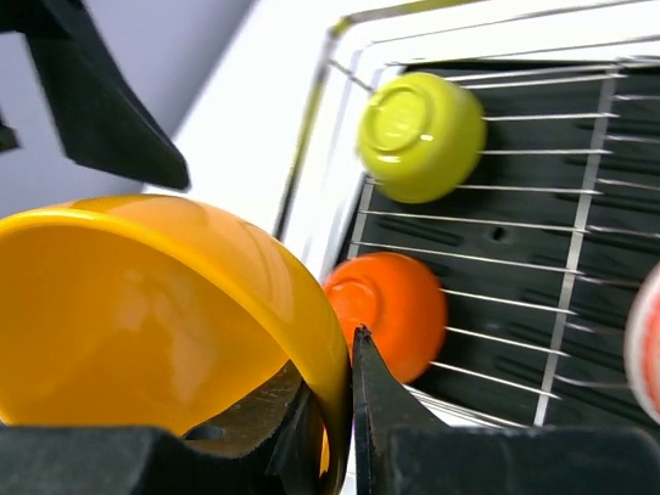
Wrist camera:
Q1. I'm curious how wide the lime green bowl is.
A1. Approx. 10.4 cm.

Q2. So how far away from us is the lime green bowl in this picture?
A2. Approx. 37.8 cm.

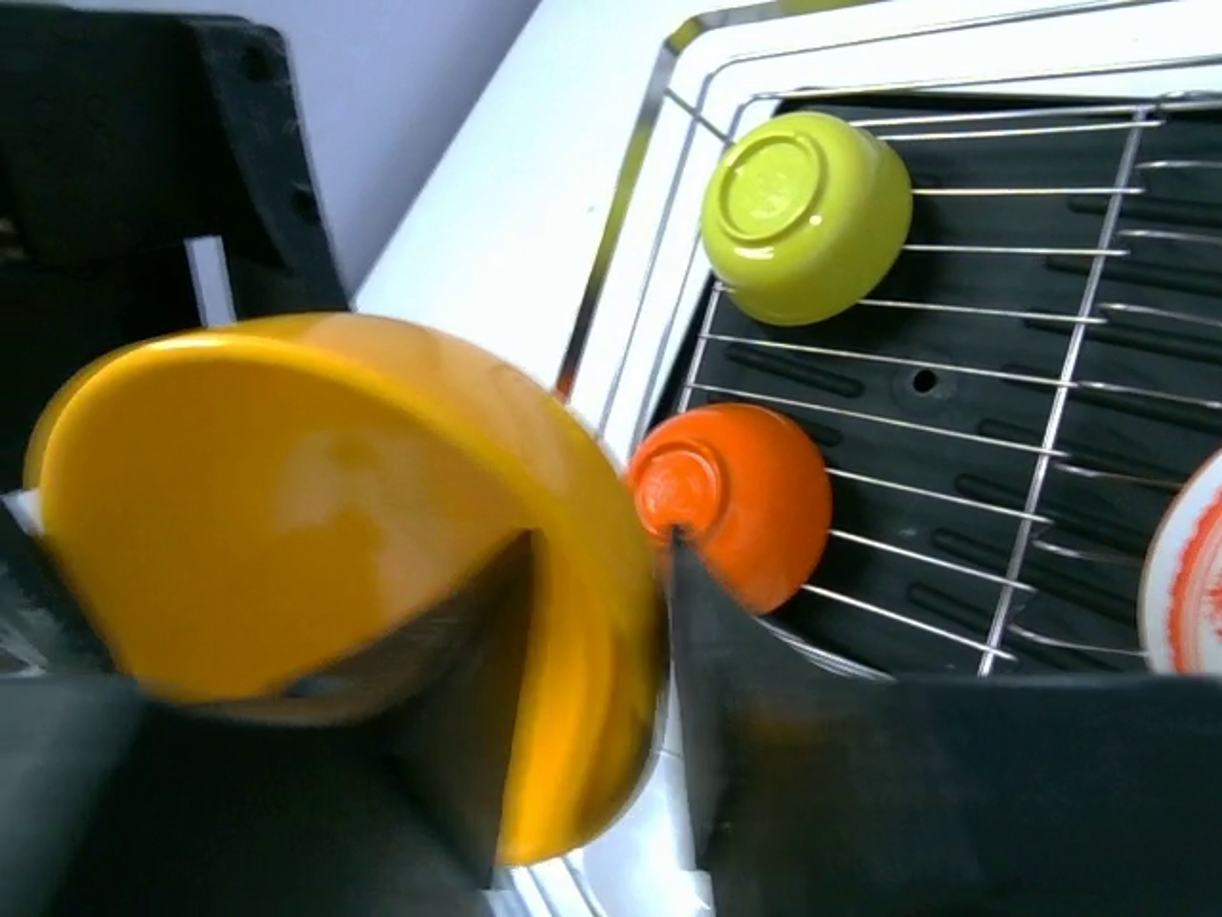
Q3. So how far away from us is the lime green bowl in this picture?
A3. Approx. 36.0 cm.

